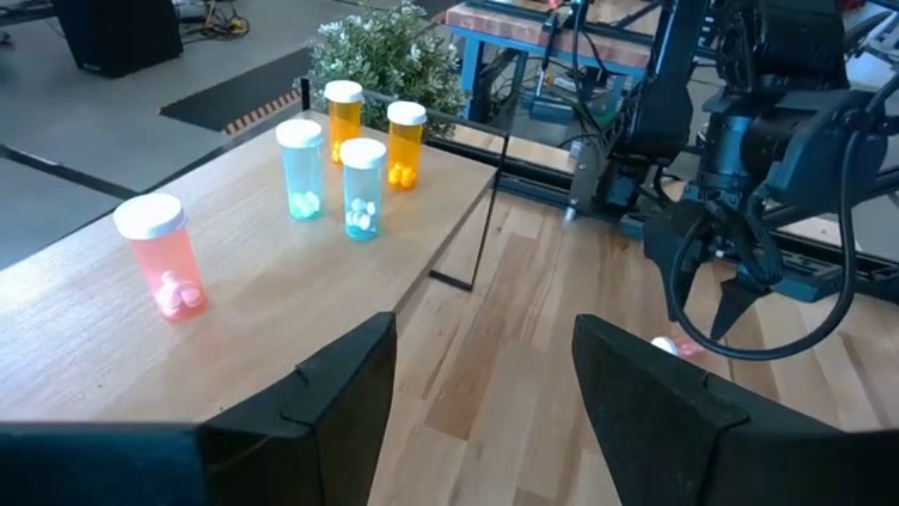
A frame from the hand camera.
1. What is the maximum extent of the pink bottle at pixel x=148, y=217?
6.6 cm
